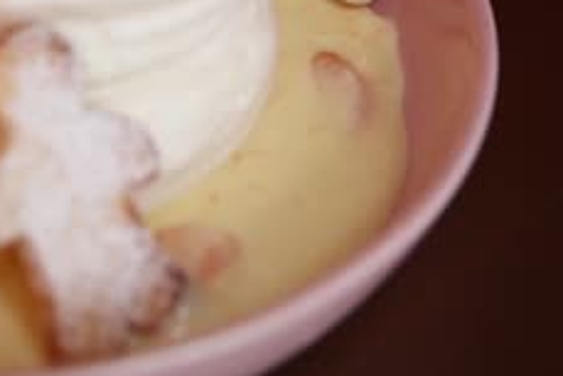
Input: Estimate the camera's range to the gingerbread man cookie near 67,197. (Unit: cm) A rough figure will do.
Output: 50 cm.
